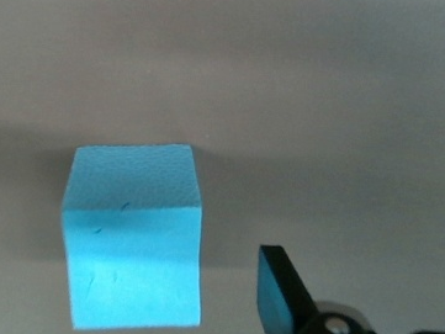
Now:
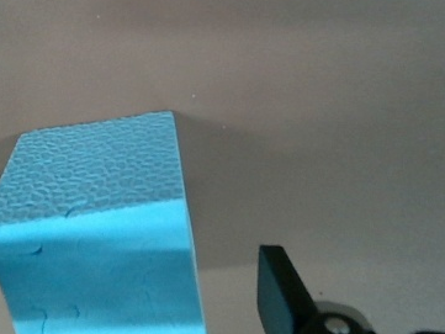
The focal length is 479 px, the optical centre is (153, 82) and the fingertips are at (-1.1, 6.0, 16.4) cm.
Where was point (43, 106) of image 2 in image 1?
[93, 128]
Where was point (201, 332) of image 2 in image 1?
[197, 304]
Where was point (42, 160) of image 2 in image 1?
[98, 169]
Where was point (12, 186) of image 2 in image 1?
[81, 184]
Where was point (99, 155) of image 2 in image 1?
[139, 171]
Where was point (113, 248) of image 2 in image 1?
[148, 236]
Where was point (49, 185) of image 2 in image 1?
[107, 186]
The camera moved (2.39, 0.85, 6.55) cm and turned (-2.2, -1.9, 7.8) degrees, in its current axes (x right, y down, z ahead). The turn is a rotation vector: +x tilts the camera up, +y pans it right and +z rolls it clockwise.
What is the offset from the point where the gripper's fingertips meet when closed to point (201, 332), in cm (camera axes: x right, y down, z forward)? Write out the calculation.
Same point in image 1: (197, 304)
Lens distortion: small
With the camera's turn undone = (197, 304) rotated by (2.2, 1.9, -7.8) degrees = (240, 274)
Parallax in y = 274 − 332 = -58 px
Pixels from centre = 274 − 82 = 192 px
Depth = (focal length × move down − pixels from centre × move ahead) / parallax = (479 × 0.85 − 192 × 6.55) / (-58) = (407.15 − 1257.6) / (-58) = -850.45 / (-58) = 14.7 cm
Right of the camera = (x − centre x) × depth / focal length = (201 − 153) × 14.7 / 479 = 1.5 cm
Down from the camera = (y − centre y) × depth / focal length = (332 − 82) × 14.7 / 479 = 7.7 cm
Offset = (right, down, depth) − fingertips = (1.5, 7.7, 14.7) − (-1.1, 6.0, 16.4) = (2.6, 1.7, -1.7) cm
Between the fingers? maybe
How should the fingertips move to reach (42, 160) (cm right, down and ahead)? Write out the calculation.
Same point in image 1: (98, 169)
Lens distortion: small
With the camera's turn undone = (98, 169) rotated by (2.2, 1.9, -7.8) degrees = (125, 155)
Parallax in x = 125 − 42 = 83 px
Pixels from centre = 125 − 153 = -28 px
Depth = (focal length × move right − pixels from centre × move ahead) / parallax = (479 × 2.39 − (-28) × 6.55) / 83 = (1144.81 − (-183.4)) / 83 = 1328.21 / 83 = 16.0 cm
Right of the camera = (x − centre x) × depth / focal length = (42 − 153) × 16.0 / 479 = -3.7 cm
Down from the camera = (y − centre y) × depth / focal length = (160 − 82) × 16.0 / 479 = 2.6 cm
Offset = (right, down, depth) − fingertips = (-3.7, 2.6, 16.0) − (-1.1, 6.0, 16.4) = (-2.6, -3.4, -0.4) cm
Between the fingers? no
